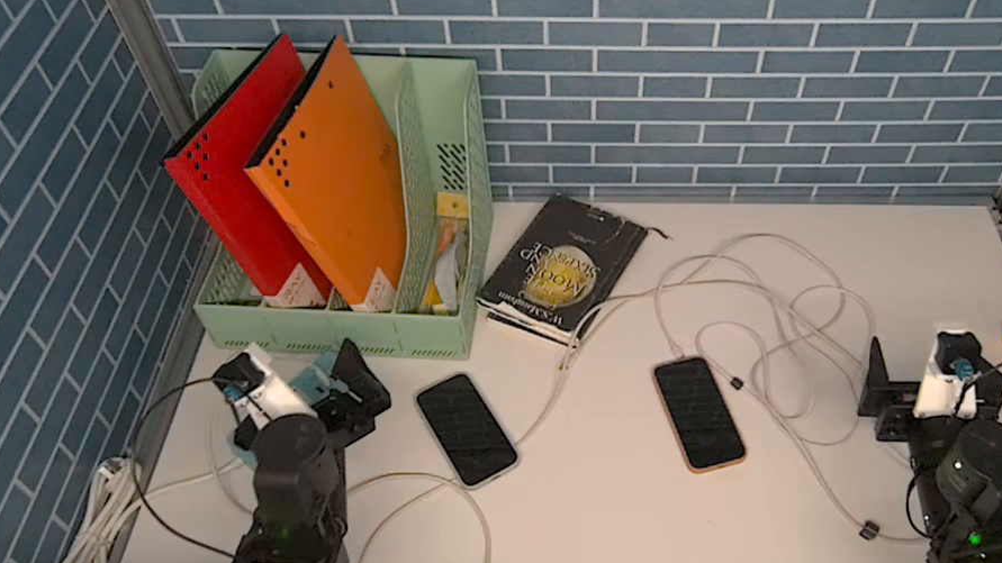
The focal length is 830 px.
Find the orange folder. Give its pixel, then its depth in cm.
(341, 166), 100.5 cm
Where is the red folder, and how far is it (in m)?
(206, 165), 0.876 m
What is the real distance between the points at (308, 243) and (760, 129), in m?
0.64
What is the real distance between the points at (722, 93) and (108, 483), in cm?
89.3
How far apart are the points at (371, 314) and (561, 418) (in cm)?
26.4
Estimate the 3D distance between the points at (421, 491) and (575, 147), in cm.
53.1
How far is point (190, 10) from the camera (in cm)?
102.3
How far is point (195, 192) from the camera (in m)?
0.88
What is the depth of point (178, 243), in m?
1.16
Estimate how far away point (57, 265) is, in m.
0.88
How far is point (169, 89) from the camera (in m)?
1.08
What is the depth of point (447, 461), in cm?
95.6
